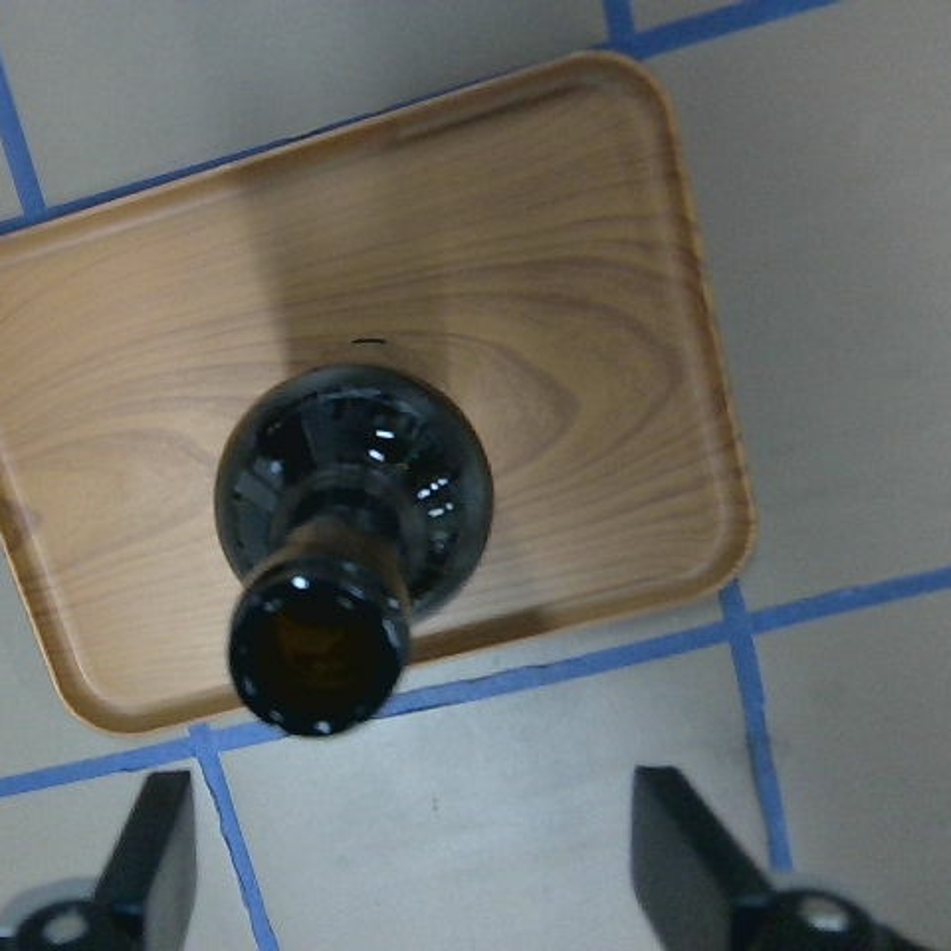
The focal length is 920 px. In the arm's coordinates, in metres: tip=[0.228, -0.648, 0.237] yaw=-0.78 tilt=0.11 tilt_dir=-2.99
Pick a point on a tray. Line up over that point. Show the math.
Tray: at (533, 298)
Going straight down, the gripper lands at: (405, 504)
Gap right in the picture: about 0.051 m
Gap up in the picture: about 0.086 m
Picture right, in the arm's axes = (cos(yaw), sin(yaw)) = (cos(-0.78), sin(-0.78)) = (0.711, -0.703)
Picture up, in the arm's axes = (-sin(yaw), cos(yaw)) = (0.703, 0.711)
Move = gap right * picture right + gap up * picture up = 0.051 * (0.711, -0.703) + 0.086 * (0.703, 0.711) = (0.097, 0.025) m
New position = tip + move = (0.228, -0.648) + (0.097, 0.025) = (0.325, -0.623) m
Length of the move = sqrt(0.097^2 + 0.025^2) = 0.100 m
Lined up to begin with (within 0.02 m)? 0.100 >= 0.02, so no
